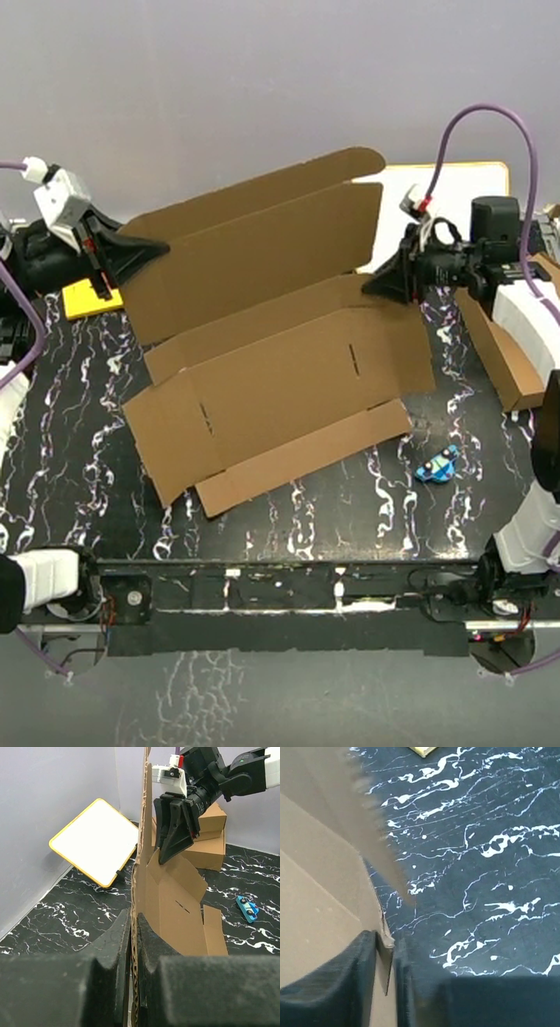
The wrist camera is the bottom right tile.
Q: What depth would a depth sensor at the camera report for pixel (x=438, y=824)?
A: Around 42.2 cm
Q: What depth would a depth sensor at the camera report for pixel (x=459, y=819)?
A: Around 42.2 cm
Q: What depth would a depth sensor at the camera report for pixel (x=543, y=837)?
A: Around 39.1 cm
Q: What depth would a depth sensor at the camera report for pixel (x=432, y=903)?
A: Around 37.2 cm
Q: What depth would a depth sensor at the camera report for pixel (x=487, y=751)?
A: Around 46.9 cm
